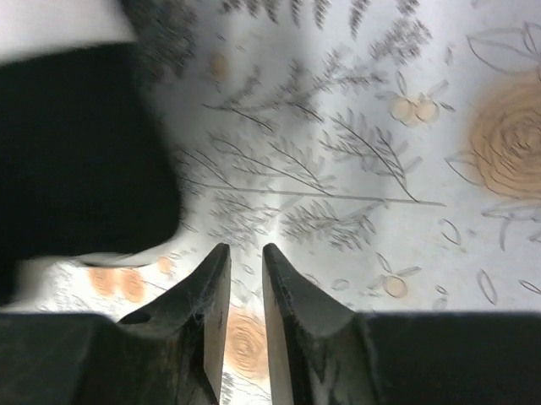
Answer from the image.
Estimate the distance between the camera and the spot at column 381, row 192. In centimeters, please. 16.5 cm
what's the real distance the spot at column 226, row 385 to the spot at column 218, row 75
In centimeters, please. 18.8 cm
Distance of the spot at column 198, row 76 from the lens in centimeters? 21.7 cm
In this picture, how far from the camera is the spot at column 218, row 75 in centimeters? 20.8 cm
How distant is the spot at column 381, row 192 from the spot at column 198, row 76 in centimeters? 12.8 cm
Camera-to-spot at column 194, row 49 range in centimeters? 21.6 cm
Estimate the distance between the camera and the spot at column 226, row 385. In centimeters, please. 22.4 cm
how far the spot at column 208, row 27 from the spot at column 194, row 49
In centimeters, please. 1.5 cm
